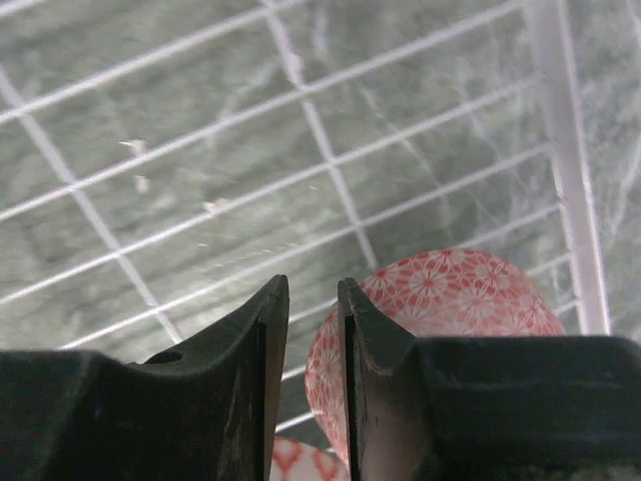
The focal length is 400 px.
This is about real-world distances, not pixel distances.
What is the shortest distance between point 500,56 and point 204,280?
180mm

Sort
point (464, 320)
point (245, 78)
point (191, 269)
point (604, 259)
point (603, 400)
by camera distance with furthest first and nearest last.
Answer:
point (604, 259) > point (191, 269) > point (245, 78) > point (464, 320) > point (603, 400)

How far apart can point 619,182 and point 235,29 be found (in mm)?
218

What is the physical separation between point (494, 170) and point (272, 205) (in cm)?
11.6

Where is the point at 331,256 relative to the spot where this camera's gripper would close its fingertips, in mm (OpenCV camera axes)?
(5, -7, 57)

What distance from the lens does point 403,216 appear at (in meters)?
0.21

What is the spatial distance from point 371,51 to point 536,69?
0.08 m

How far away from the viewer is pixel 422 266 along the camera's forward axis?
164 millimetres

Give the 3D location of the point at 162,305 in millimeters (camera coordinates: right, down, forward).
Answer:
(-84, 34, 200)

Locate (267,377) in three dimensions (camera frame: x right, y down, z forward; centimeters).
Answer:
(-1.5, 3.4, 9.5)

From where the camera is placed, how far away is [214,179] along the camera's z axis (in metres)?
0.18

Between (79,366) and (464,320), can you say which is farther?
(464,320)

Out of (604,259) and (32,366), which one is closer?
(32,366)

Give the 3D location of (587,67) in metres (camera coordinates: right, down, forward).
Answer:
(0.129, -0.085, 0.194)

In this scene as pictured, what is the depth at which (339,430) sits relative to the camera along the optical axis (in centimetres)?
14.8

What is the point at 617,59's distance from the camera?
0.638 ft

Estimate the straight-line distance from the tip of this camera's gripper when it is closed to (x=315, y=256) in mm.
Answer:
56

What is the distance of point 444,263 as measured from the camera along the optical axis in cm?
16.3

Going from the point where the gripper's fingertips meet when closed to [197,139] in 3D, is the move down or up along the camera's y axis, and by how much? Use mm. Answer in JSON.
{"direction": "up", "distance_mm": 61}

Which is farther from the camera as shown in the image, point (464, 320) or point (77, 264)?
point (77, 264)

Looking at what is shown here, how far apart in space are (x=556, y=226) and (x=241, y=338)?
205 millimetres

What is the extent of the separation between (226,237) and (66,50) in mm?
101

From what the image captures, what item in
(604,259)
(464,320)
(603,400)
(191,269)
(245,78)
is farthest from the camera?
(604,259)

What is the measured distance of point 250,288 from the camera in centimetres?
20.5

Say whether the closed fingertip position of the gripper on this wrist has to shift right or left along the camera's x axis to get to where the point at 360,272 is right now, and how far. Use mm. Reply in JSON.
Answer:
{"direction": "right", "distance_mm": 20}

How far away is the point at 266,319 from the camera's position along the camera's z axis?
9.8 cm

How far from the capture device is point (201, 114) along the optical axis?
173 mm
